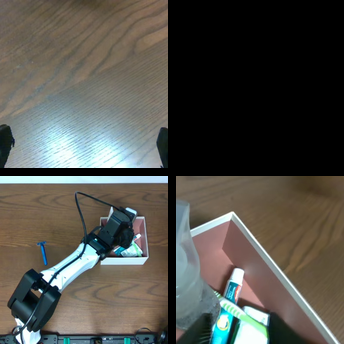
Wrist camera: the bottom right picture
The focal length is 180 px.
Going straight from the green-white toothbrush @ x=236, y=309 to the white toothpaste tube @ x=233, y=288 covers 31 mm.
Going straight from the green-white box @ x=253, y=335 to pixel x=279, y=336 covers 149 mm.
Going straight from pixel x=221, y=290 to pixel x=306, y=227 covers 209 mm.
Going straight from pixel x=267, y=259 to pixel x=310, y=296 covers 141 mm.
